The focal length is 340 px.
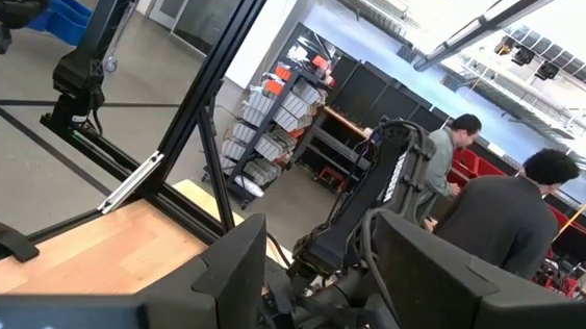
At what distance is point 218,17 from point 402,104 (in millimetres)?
3038

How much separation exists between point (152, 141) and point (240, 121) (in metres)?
0.815

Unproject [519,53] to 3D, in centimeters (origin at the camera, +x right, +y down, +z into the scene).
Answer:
(246.8, -120.5, 374.0)

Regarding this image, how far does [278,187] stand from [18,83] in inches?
90.45

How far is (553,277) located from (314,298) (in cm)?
257.3

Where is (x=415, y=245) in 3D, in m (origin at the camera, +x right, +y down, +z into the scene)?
(0.029, 0.019, 0.081)

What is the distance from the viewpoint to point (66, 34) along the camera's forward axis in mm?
3275

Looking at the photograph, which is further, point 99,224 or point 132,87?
point 132,87

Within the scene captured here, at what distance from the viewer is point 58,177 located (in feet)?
6.334

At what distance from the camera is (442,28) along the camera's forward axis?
13.686 feet

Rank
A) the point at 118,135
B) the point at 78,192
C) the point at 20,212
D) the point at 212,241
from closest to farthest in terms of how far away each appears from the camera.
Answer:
1. the point at 212,241
2. the point at 20,212
3. the point at 78,192
4. the point at 118,135

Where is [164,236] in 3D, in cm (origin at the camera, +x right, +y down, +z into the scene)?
(-23.5, 13.3, 61.7)

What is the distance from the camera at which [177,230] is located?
65.4 centimetres

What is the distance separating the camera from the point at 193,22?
5.157 meters

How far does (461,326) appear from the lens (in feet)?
0.207

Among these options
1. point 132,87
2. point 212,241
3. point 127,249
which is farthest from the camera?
point 132,87

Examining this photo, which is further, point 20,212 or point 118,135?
point 118,135

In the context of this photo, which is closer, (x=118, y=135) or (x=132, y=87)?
(x=118, y=135)

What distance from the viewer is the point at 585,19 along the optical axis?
294.6 centimetres

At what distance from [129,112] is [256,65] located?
220.0cm

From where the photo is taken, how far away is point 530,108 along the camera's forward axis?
12.539 feet

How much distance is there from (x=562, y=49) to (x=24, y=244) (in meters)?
4.301

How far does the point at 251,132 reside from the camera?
8.882 ft
